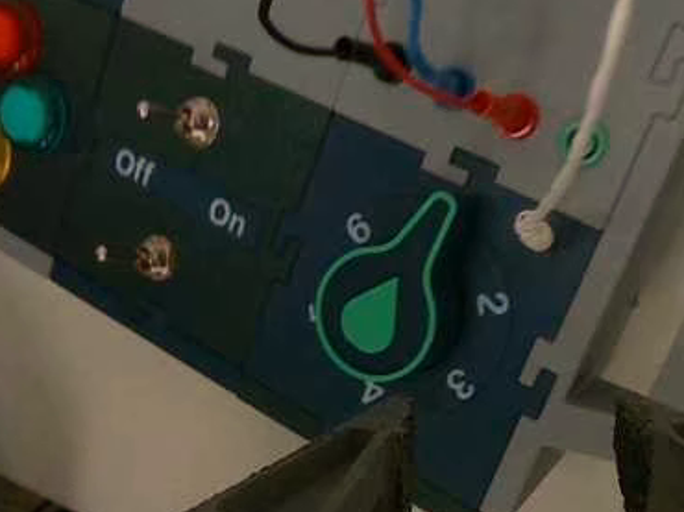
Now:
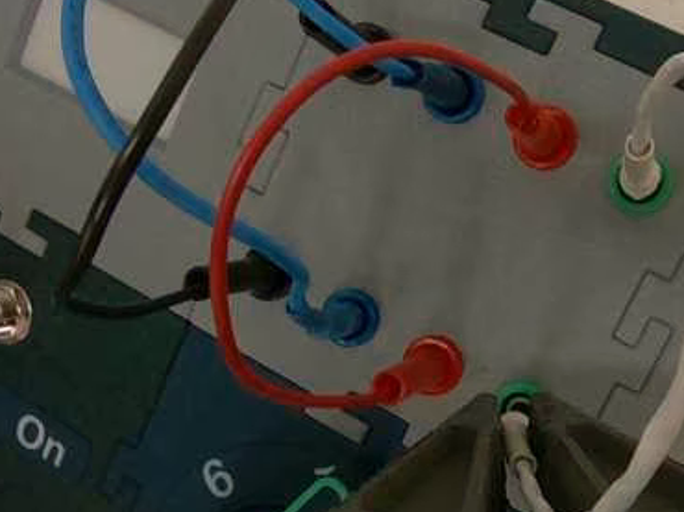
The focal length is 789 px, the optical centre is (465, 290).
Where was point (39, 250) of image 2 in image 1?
[222, 73]
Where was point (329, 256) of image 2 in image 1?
[438, 42]
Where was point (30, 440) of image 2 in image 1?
[219, 219]
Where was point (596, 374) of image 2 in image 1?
[639, 108]
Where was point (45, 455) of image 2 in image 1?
[230, 229]
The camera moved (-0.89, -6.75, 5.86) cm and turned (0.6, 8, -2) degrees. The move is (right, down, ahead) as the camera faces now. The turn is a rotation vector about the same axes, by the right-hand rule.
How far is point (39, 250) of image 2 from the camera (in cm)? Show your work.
Match in image 1: (222, 73)
Lens distortion: small
Without the rotation = (222, 73) rotated by (-0.6, -8, 2) degrees = (104, 60)
Disparity in y = 60 - 250 = -190 px
Pixels from centre = 60 - 290 = -230 px
Depth = (focal length · move down - pixels from centre · move ahead) / disparity = (789 · (-6.75) - (-230) · 5.86) / (-190) = (-5325.75 - (-1347.8)) / (-190) = -3977.95 / (-190) = 20.9 cm
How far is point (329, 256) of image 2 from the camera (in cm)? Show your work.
Match in image 1: (438, 42)
Lens distortion: small
Without the rotation = (438, 42) rotated by (-0.6, -8, 2) degrees = (335, 45)
Disparity in y = 45 - 256 = -211 px
Pixels from centre = 45 - 290 = -245 px
Depth = (focal length · move down - pixels from centre · move ahead) / disparity = (789 · (-6.75) - (-245) · 5.86) / (-211) = (-5325.75 - (-1435.7)) / (-211) = -3890.05 / (-211) = 18.4 cm
